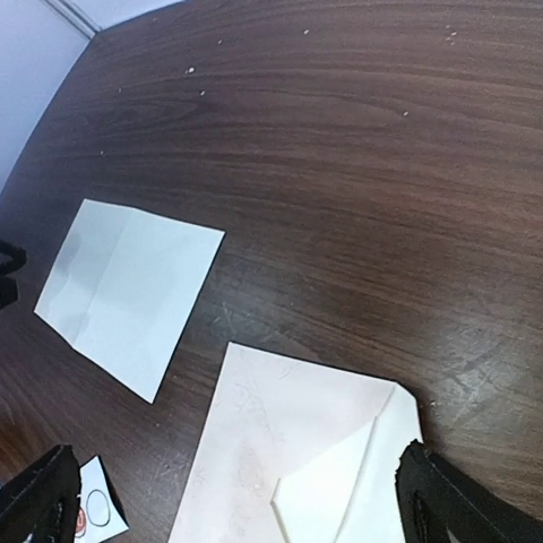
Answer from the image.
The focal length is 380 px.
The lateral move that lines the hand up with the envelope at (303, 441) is 4 cm right.
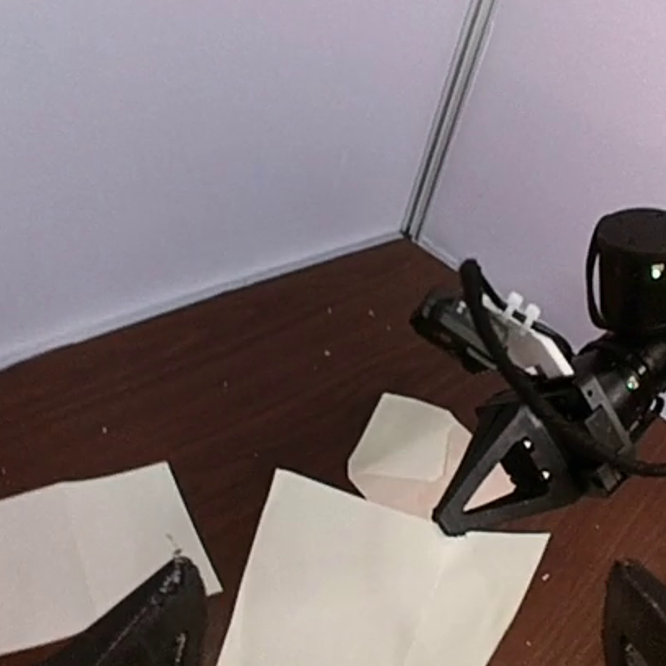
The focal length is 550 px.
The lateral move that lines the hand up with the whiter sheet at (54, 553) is 28 cm left.
